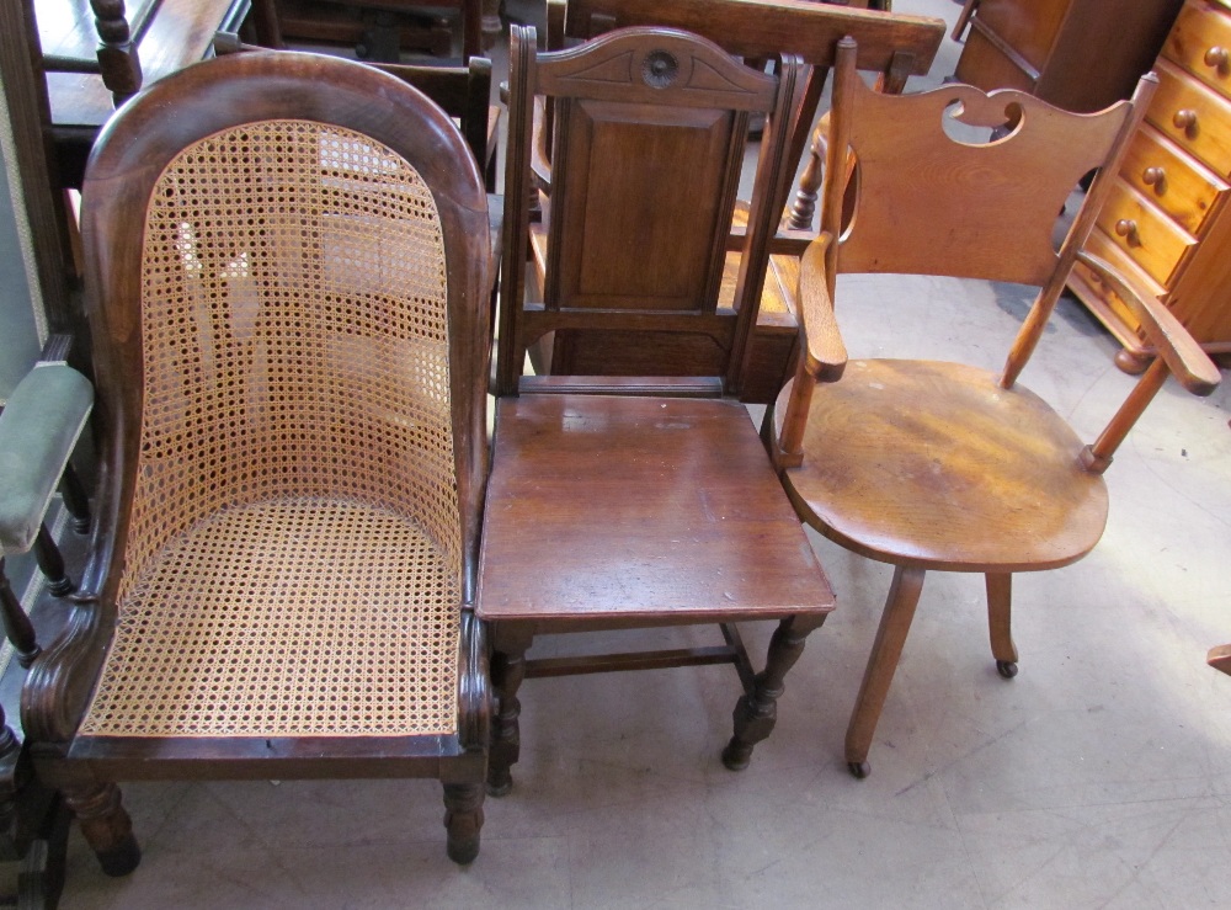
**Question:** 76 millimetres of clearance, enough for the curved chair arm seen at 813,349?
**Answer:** yes

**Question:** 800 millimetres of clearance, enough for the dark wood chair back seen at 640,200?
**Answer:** yes

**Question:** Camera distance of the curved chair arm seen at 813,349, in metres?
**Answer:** I'd say 1.580 metres.

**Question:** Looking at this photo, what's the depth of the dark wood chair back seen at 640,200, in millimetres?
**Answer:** Close to 1695 millimetres.

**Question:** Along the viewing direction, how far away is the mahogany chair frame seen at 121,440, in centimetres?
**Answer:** Somewhere near 152.0 centimetres.

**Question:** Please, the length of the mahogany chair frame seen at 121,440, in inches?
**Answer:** Roughly 37.4 inches.

